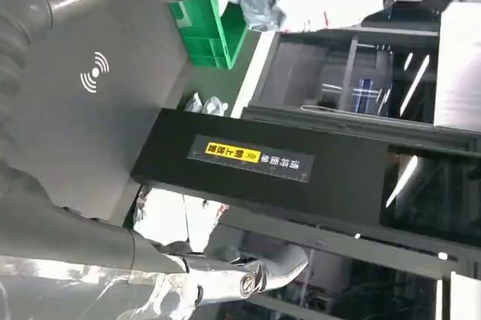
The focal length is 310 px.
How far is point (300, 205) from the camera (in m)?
0.411
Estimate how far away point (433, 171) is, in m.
0.396
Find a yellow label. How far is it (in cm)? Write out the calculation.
Pixel: (232, 152)
Opposite edges: (206, 147), (259, 157)
Apparent span = sqrt((259 - 206)^2 + (157 - 147)^2) = 54 px
True span ≈ 8.4 cm
Depth = focal length * true span / apparent span = 310 * 8.4 / 54 = 48.2 cm
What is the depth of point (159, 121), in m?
0.528
